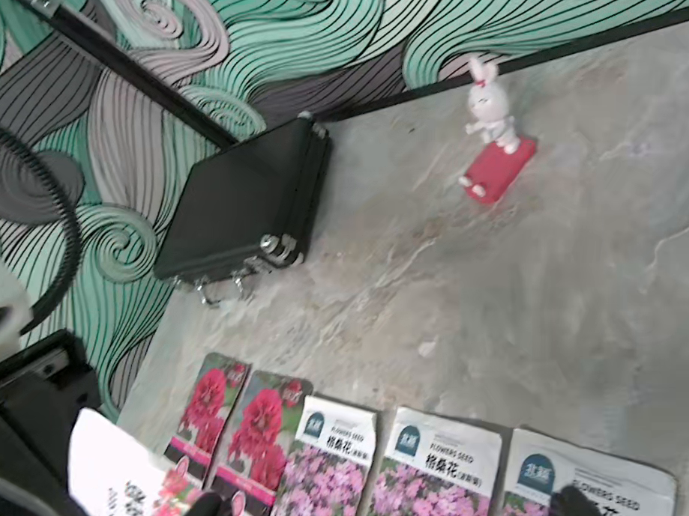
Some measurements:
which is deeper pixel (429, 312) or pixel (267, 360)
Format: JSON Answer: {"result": "pixel (267, 360)"}
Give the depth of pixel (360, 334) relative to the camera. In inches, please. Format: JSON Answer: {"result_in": 21.3}
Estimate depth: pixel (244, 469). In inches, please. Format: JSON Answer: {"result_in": 22.5}
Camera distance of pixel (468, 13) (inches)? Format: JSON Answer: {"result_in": 21.6}
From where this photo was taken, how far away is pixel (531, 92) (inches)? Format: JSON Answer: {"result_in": 20.6}
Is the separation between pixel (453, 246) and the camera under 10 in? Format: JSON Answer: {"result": false}
